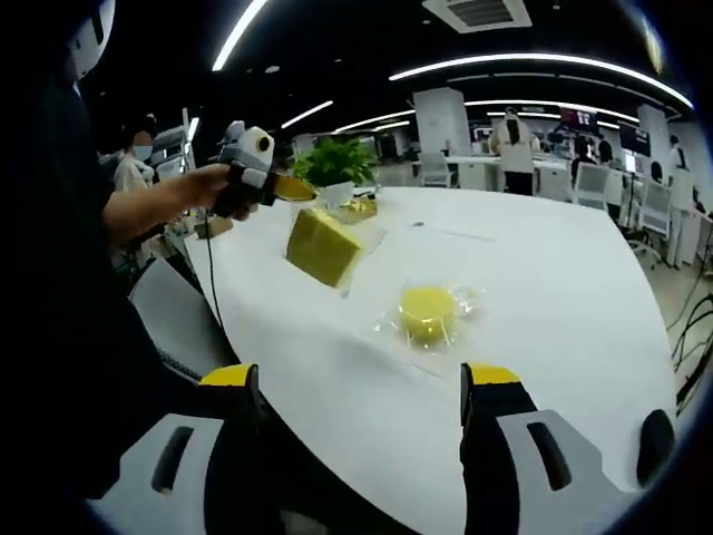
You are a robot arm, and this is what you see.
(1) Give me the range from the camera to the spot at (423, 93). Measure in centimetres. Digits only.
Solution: 432.4
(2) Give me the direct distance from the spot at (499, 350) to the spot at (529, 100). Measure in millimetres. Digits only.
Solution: 6557
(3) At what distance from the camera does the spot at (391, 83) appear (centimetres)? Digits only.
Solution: 389.2
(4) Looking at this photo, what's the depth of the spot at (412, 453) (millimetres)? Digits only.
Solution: 162
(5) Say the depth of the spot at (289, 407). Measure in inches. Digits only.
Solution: 9.1
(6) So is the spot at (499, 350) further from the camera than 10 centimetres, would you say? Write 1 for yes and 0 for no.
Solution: 1
